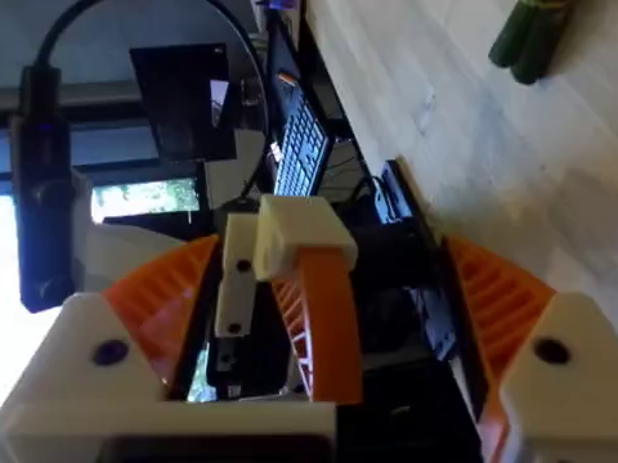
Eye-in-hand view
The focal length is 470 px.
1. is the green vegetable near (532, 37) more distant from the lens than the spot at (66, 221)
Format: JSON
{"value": false}
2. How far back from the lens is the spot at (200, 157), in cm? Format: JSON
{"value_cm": 203.3}
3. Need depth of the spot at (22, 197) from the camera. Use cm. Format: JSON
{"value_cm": 28.7}
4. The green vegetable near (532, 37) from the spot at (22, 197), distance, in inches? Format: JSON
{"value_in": 11.9}
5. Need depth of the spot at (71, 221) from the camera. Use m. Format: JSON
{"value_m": 0.301}
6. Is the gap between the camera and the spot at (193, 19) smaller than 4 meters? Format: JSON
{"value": true}
